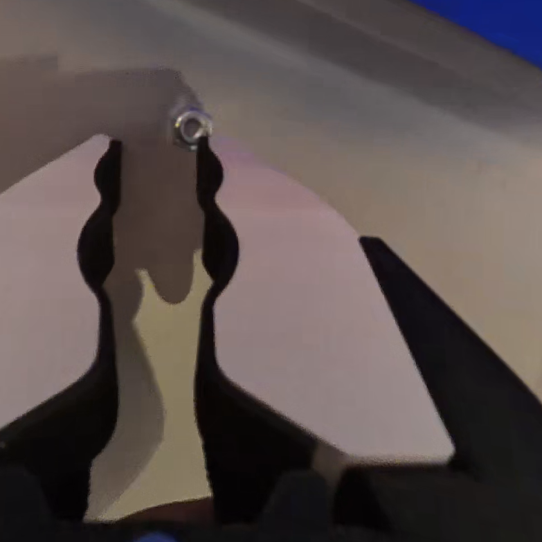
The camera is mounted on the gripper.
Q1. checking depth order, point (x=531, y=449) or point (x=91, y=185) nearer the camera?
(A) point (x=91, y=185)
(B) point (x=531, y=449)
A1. B

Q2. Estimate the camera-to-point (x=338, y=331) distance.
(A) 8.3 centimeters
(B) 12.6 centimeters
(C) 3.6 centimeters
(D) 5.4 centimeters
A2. A

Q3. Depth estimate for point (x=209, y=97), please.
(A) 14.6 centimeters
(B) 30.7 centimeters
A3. A

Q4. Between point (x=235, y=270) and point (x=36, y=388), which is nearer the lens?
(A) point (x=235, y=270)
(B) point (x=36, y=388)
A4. B

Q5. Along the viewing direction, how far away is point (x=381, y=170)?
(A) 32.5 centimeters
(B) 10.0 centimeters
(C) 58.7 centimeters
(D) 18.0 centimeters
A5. D

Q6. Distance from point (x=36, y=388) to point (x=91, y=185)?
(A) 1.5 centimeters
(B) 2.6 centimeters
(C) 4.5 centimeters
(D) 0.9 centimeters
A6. C

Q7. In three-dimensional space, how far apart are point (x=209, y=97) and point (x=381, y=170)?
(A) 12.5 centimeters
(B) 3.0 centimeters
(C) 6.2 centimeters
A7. C

